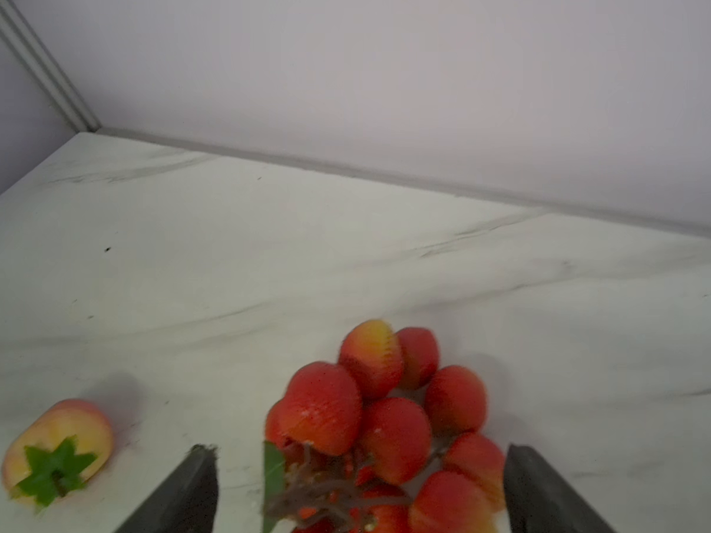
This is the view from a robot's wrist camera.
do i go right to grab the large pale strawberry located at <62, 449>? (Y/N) N
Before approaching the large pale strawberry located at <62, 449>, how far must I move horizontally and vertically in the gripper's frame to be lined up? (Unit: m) 0.178 to the left and 0.128 down
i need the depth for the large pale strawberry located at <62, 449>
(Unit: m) 0.244
